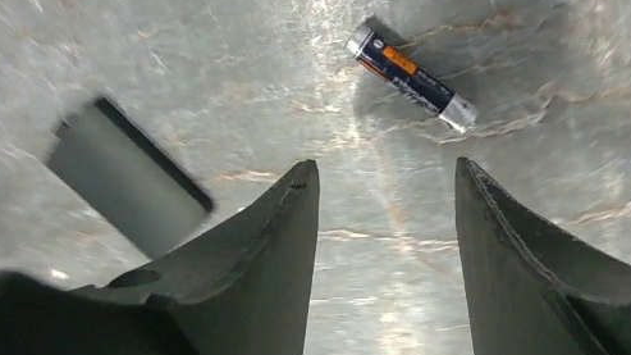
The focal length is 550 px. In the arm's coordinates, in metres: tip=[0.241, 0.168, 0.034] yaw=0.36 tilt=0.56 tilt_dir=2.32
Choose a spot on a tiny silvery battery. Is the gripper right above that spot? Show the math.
Tiny silvery battery: at (376, 55)
Going straight down, the gripper lands at: (405, 136)
Gap right in the image ~ -0.008 m
Gap up in the image ~ 0.027 m
Image right, in the arm's axes = (cos(yaw), sin(yaw)) = (cos(0.36), sin(0.36)) = (0.936, 0.352)
Image up, in the arm's axes = (-sin(yaw), cos(yaw)) = (-0.352, 0.936)
Move = gap right * image right + gap up * image up = -0.008 * (0.936, 0.352) + 0.027 * (-0.352, 0.936) = (-0.017, 0.022) m
Goal = tip + move = (0.241, 0.168) + (-0.017, 0.022) = (0.224, 0.190) m
Distance to move = sqrt((-0.017)**2 + 0.022**2) = 0.028 m
Lined up (within 0.02 m)? 0.028 >= 0.02, so no
